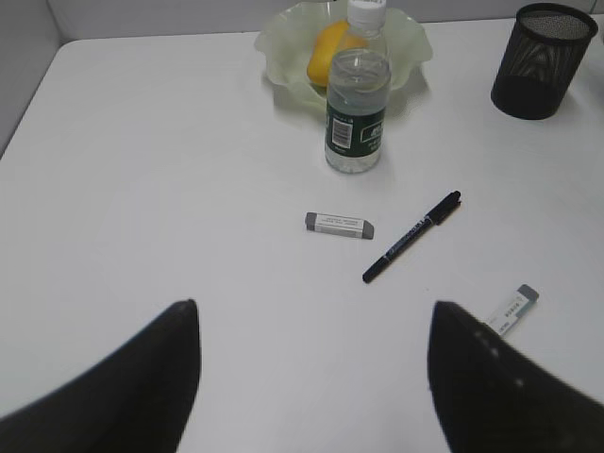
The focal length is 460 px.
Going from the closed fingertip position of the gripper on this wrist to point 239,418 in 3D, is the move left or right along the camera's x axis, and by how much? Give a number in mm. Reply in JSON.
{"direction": "left", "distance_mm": 48}

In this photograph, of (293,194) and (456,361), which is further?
(293,194)

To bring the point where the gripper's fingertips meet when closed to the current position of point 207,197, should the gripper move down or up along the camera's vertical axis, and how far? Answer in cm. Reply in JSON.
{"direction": "up", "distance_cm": 4.8}

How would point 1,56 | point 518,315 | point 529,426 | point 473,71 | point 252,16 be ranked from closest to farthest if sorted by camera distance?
point 529,426, point 518,315, point 1,56, point 473,71, point 252,16

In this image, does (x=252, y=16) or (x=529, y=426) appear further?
(x=252, y=16)

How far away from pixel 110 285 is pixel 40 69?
1.192 ft

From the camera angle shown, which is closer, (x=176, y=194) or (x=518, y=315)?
(x=518, y=315)

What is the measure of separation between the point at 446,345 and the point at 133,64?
2.079ft

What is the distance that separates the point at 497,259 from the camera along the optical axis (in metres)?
0.418

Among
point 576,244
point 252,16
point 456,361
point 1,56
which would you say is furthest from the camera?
point 252,16

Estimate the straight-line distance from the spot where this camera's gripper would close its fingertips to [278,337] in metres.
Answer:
0.263

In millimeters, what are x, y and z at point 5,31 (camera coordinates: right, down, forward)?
(-338, -203, 531)

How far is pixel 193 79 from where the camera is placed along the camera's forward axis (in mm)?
610

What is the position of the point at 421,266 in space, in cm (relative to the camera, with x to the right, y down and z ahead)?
(10.6, 5.0, 41.4)

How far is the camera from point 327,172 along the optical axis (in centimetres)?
49.4

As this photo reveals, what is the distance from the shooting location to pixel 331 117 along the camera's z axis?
449 millimetres

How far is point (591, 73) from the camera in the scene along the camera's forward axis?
0.604 meters

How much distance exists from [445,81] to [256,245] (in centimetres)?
34.2

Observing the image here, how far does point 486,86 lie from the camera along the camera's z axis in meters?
0.587

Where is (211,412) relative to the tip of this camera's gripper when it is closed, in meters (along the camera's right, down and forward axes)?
(-0.068, 0.111, 0.217)

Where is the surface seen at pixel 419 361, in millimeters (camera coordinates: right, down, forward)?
(90, 117, 358)

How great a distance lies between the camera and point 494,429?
8.3 cm

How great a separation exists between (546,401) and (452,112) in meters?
0.521

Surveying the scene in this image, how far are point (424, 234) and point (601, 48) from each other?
43.6 centimetres

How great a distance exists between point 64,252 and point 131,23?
1.252ft

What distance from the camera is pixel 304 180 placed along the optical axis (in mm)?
487

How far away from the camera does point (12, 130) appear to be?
546mm
